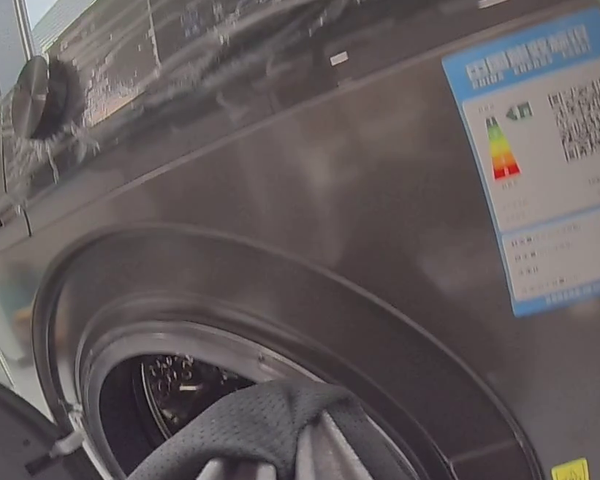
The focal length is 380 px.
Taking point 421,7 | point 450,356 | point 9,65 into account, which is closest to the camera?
point 421,7

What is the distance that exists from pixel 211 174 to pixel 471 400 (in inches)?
6.85

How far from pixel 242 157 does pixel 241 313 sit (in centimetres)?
9.1

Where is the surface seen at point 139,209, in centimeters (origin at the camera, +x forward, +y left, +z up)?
(21.2, 9.5, 1.7)

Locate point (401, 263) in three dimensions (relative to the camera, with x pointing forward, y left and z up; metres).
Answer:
(0.165, -0.045, -0.011)

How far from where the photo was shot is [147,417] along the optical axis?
39.3 cm

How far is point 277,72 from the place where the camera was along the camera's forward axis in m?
0.156

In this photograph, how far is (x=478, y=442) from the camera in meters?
0.184

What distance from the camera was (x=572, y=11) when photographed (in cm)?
11.0

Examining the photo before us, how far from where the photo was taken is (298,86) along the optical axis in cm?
15.6

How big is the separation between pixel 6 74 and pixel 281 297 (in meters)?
1.526

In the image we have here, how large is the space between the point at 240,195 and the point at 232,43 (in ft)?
0.237

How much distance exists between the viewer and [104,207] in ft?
0.730

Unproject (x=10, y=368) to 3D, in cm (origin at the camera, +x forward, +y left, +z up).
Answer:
(38.2, 35.0, -16.7)

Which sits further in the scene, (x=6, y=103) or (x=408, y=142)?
(x=6, y=103)

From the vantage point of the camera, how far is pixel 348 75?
0.482ft

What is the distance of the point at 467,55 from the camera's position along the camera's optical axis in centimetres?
12.9

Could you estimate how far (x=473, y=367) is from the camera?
0.553ft

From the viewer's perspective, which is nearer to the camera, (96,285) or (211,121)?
(211,121)

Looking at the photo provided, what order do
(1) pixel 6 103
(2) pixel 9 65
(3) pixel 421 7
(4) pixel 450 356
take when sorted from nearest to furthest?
(3) pixel 421 7 → (4) pixel 450 356 → (1) pixel 6 103 → (2) pixel 9 65

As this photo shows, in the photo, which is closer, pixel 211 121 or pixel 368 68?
pixel 368 68

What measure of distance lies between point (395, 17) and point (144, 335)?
0.802ft

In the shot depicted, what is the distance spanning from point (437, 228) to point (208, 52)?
12.8cm
